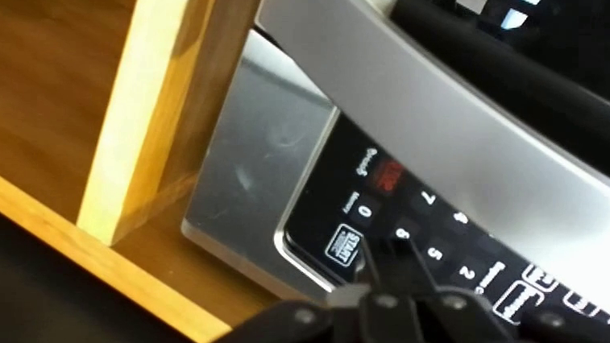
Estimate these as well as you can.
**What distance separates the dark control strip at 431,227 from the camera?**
It's roughly 22.3cm from the lens.

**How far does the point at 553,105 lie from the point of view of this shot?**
Around 20.0cm.

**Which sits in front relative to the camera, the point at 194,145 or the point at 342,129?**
the point at 342,129

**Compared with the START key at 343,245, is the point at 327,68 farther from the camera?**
no

